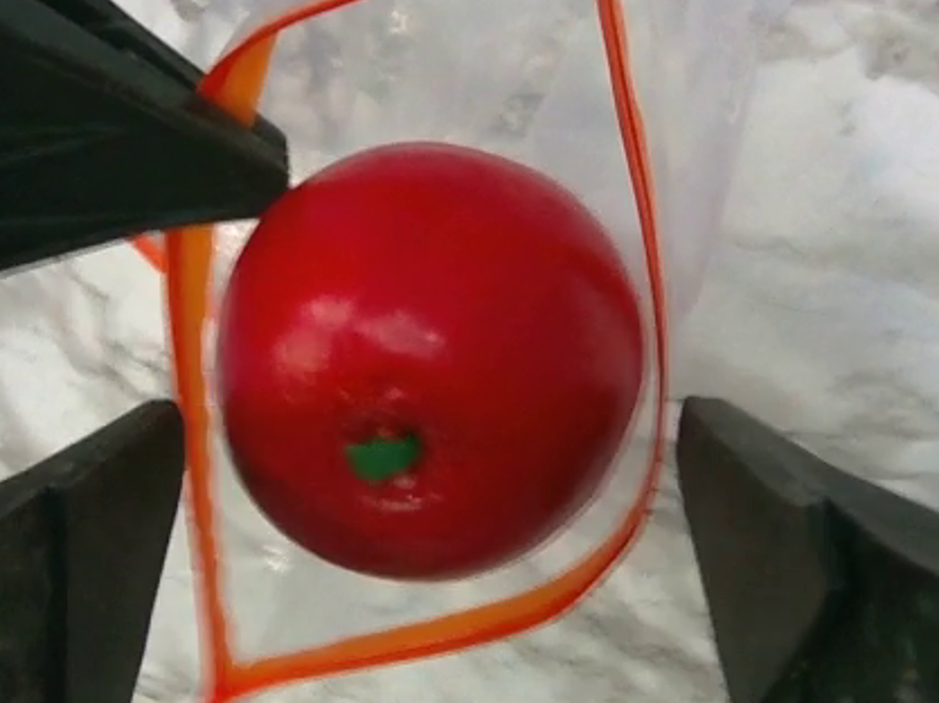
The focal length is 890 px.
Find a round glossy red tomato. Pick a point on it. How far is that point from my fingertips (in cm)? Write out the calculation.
Where the fingertips would meet: pixel (429, 413), depth ≈ 14.9 cm
Round glossy red tomato: pixel (433, 345), depth ≈ 13.5 cm
Forward = object depth − fingertip depth = 13.5 − 14.9 = -1.4 cm
Right of the fingertips ≈ 0.1 cm
Down from the fingertips ≈ -1.2 cm
Distance = √(forward² + right² + down²) = √((-1.4)² + 0.1² + (-1.2)²) = 1.8 cm
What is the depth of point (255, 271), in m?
0.148
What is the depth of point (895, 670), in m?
0.076
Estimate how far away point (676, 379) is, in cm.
32.9
